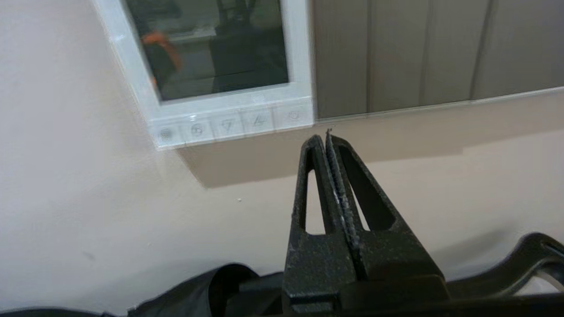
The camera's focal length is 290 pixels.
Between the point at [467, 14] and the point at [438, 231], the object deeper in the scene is the point at [438, 231].
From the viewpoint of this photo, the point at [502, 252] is 269 millimetres away.
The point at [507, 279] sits 224 millimetres from the camera.
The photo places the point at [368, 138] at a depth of 185 millimetres.
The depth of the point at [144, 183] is 186 millimetres.
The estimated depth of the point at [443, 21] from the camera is 136 millimetres.
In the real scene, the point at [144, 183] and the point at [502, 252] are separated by 317 millimetres, point to point.
